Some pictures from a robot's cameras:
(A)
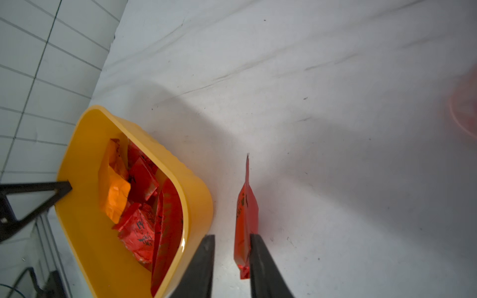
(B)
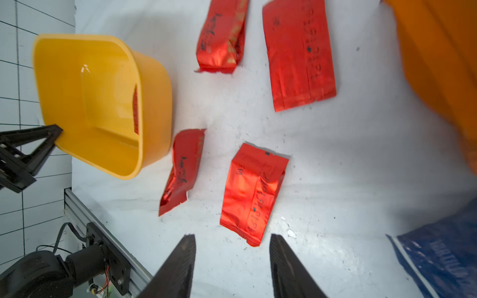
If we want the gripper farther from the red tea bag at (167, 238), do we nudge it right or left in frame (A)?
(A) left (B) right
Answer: B
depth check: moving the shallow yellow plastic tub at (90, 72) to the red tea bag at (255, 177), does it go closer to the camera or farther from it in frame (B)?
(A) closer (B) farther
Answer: A
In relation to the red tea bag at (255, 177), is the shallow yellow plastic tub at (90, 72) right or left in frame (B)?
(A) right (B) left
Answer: B
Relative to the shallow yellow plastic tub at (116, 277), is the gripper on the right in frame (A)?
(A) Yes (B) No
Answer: A
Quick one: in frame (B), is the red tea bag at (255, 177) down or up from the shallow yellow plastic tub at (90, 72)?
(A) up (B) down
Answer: B
